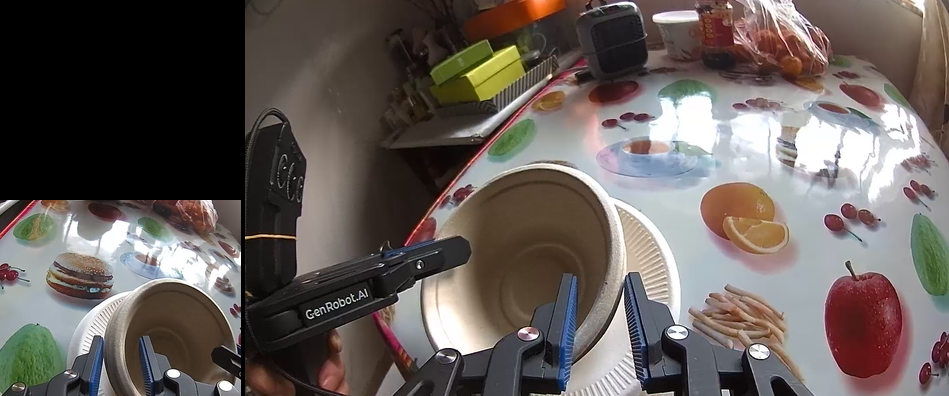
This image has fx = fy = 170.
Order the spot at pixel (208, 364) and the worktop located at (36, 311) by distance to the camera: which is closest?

The spot at pixel (208, 364)

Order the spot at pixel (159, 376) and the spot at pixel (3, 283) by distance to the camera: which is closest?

The spot at pixel (159, 376)

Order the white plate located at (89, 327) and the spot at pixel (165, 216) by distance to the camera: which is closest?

The white plate located at (89, 327)

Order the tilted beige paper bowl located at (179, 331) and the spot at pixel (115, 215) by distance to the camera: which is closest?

The tilted beige paper bowl located at (179, 331)

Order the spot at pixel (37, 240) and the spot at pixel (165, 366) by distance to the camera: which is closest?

The spot at pixel (165, 366)

